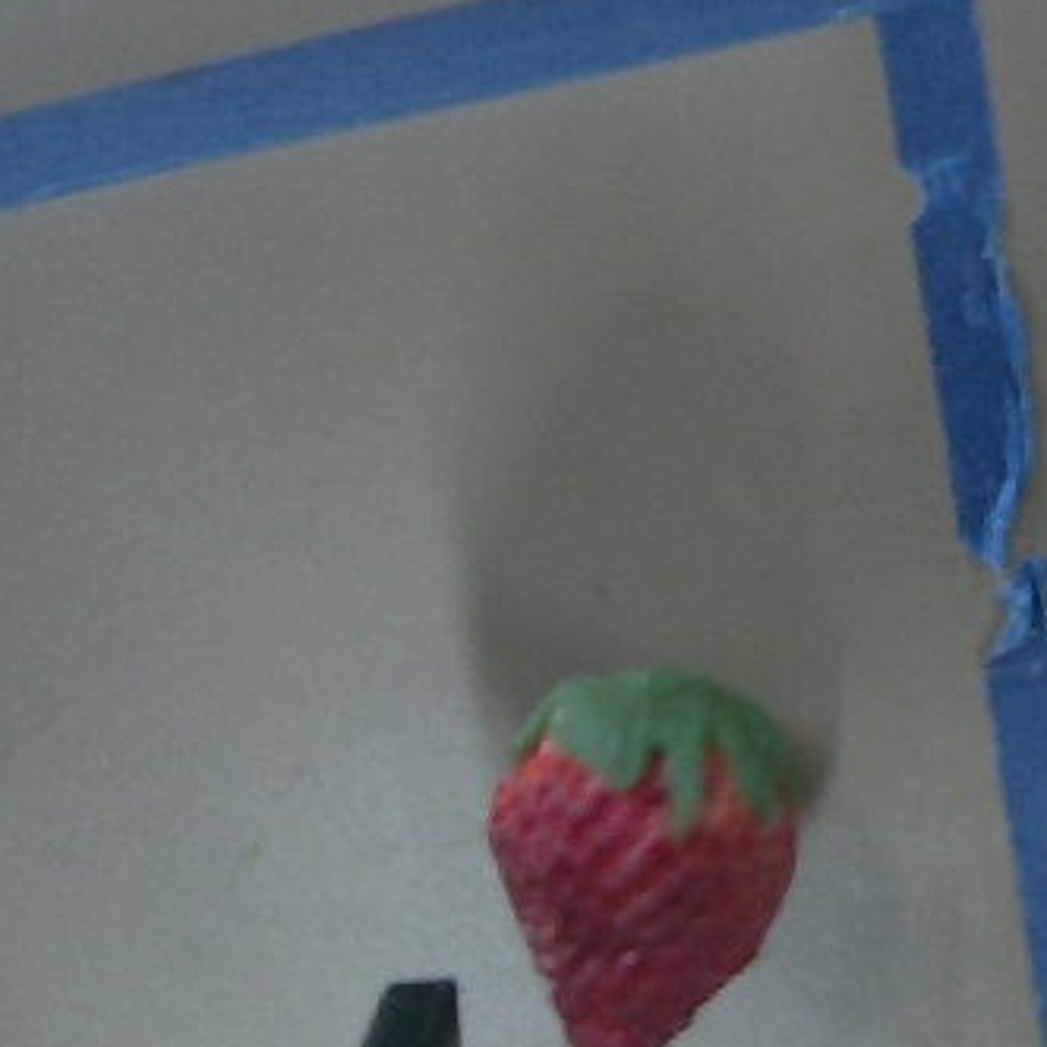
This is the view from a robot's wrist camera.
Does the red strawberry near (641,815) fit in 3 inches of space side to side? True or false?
true
